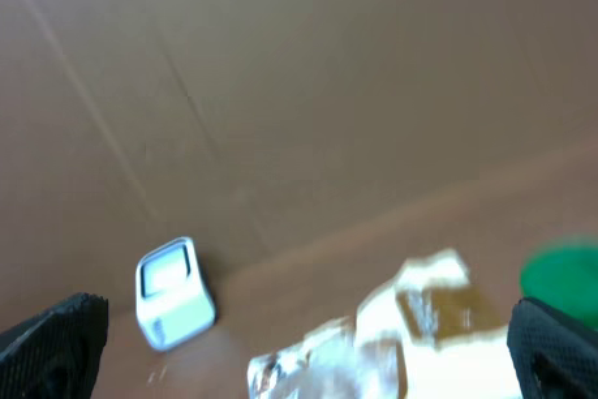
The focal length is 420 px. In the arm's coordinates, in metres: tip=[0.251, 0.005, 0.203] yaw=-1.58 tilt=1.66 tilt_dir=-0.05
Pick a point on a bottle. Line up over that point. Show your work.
Bottle: at (583, 288)
Where the gripper would land: below the image
Offset right in the image ≈ 0.106 m
Offset up in the image ≈ 0.128 m
Image right, in the arm's axes = (cos(yaw), sin(yaw)) = (cos(-1.58), sin(-1.58)) = (-0.009, -1.000)
Image up, in the arm's axes = (-sin(yaw), cos(yaw)) = (1.000, -0.009)
Move = offset right × image right + offset up × image up = 0.106 × (-0.009, -1.000) + 0.128 × (1.000, -0.009) = (0.127, -0.107) m
Target = tip + move = (0.251, 0.005) + (0.127, -0.107) = (0.378, -0.102) m
Length of the move = √(0.127² + (-0.107)²) = 0.166 m
Lined up before the move (within 0.02 m)? 0.166 ≥ 0.02, so no
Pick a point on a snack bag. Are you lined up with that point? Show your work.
Snack bag: at (384, 334)
Where the gripper would land: below the image
Offset right in the image ≈ -0.018 m
Offset up in the image ≈ 0.175 m
Image right, in the arm's axes = (cos(yaw), sin(yaw)) = (cos(-1.58), sin(-1.58)) = (-0.009, -1.000)
Image up, in the arm's axes = (-sin(yaw), cos(yaw)) = (1.000, -0.009)
Move = offset right × image right + offset up × image up = -0.018 × (-0.009, -1.000) + 0.175 × (1.000, -0.009) = (0.175, 0.016) m
Target = tip + move = (0.251, 0.005) + (0.175, 0.016) = (0.426, 0.021) m
Length of the move = √(0.175² + 0.016²) = 0.176 m
Lined up (within 0.02 m)? 0.176 ≥ 0.02, so no
